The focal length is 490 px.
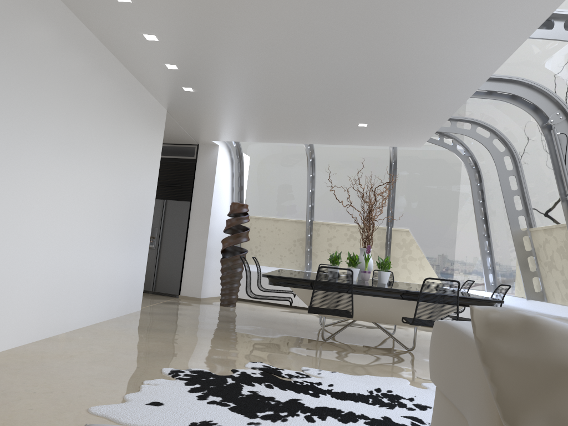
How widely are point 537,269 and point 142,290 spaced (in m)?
5.61

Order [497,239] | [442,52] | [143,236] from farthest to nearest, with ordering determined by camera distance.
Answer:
[497,239] > [143,236] > [442,52]

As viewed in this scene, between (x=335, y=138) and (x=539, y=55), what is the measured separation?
338 centimetres

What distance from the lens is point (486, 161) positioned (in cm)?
816

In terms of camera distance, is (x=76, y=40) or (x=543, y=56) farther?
(x=543, y=56)

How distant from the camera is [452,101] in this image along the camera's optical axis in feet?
18.2

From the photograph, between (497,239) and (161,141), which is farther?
(497,239)

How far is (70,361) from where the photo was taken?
3.73 meters

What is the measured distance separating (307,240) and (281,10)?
6.09 meters

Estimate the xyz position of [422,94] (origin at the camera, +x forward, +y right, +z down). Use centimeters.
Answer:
(542, 152, -131)

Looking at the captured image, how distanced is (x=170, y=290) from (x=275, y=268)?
2.12 m

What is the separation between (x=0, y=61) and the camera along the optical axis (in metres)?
3.47

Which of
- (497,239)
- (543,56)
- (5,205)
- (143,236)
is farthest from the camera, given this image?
(497,239)

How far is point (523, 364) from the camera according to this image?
0.65 m

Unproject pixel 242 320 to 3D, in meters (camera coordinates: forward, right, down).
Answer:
(7.04, -0.59, 1.54)

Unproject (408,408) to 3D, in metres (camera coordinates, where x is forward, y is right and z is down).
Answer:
(3.41, 0.86, 1.35)

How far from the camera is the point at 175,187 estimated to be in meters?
9.37

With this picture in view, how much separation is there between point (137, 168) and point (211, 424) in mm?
4241

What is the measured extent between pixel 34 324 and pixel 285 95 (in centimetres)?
366

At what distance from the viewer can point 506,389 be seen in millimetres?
665

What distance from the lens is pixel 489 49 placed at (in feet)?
13.8

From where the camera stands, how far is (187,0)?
3.91 m

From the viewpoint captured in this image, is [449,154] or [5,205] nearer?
[5,205]
